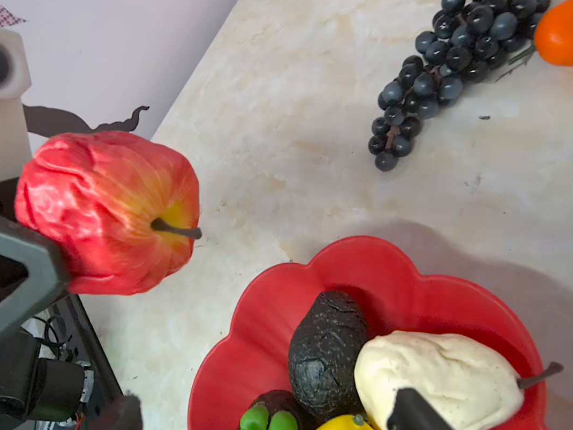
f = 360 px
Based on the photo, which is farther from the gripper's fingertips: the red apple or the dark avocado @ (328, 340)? the dark avocado
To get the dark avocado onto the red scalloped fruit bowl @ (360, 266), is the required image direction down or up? up
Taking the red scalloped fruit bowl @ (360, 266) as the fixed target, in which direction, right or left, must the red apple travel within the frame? right
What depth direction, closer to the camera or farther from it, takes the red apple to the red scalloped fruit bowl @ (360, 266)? farther
